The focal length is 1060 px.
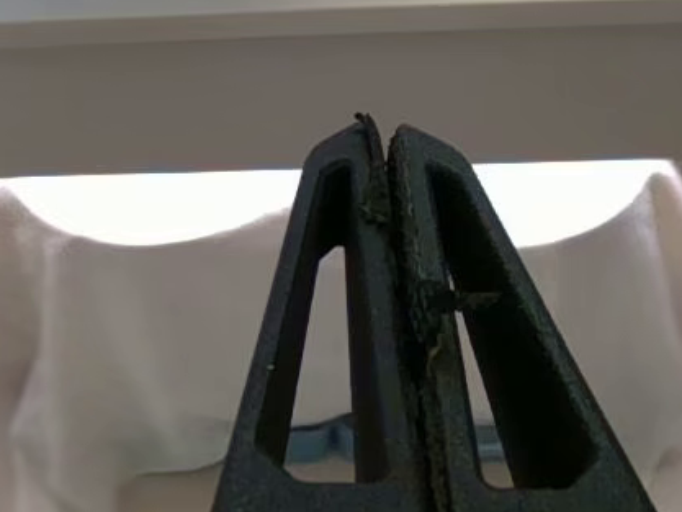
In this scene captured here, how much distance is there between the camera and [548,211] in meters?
0.758

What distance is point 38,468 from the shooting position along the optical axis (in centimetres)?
88.2

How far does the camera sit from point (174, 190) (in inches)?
30.74

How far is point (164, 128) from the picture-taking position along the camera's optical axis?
54.8 cm

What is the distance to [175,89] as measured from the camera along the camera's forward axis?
0.530m

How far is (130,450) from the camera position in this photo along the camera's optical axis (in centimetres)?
86.8

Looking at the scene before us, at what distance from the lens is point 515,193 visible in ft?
2.522

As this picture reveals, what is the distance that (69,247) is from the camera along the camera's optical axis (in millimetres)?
772

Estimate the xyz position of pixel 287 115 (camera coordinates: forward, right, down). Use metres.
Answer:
(0.544, -0.028, -0.073)

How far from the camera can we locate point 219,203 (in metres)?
0.777

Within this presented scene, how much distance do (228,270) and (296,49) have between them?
290 millimetres

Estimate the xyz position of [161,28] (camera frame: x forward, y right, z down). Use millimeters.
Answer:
(503, -87, -109)

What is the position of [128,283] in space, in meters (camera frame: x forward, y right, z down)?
(0.777, -0.157, 0.020)
